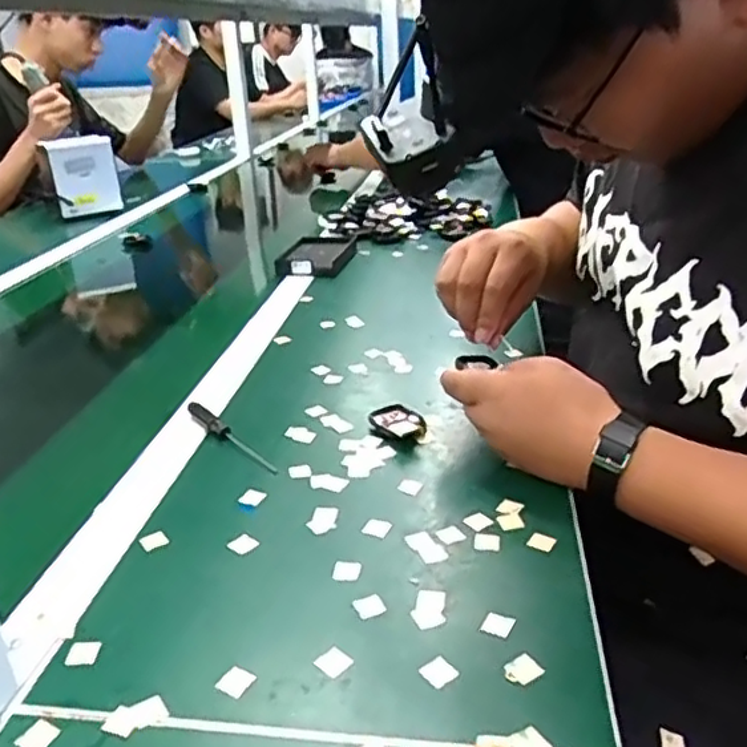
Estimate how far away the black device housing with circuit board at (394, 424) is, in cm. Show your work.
Edge pixels: (368, 423), (426, 423)
True span ≈ 4.9 cm
Apparent span = 426 - 368 = 58 px
Focal length ≈ 750 px
Depth = focal length * true span / apparent span = 750 * 4.9 / 58 = 63.4 cm
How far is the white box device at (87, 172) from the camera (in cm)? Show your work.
Edge pixels: (72, 137), (88, 216)
True span ≈ 16.2 cm
Apparent span = sqrt((88 - 72)^2 + (216 - 137)^2) = 81 px
Depth = focal length * true span / apparent span = 750 * 16.2 / 81 = 150.0 cm
